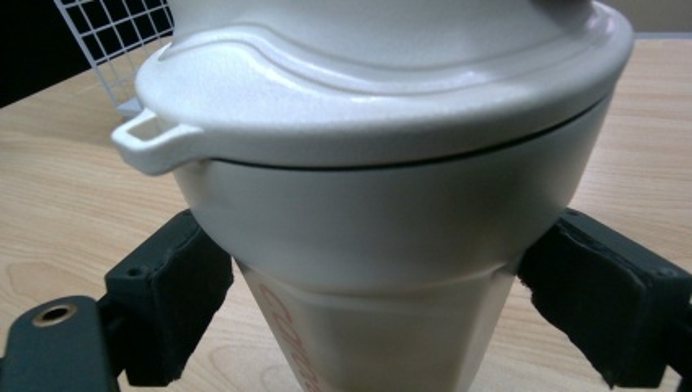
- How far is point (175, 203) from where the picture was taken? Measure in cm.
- Around 27.1 centimeters.
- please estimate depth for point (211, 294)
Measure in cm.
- Around 8.3 centimeters.
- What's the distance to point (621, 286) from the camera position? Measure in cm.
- Around 6.4 centimeters.
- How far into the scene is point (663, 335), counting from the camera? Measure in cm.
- Around 6.2 centimeters.
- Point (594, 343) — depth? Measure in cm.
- Around 7.0 centimeters.
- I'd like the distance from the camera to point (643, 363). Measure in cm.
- Around 6.3 centimeters.
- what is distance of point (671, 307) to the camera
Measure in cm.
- Around 6.0 centimeters.
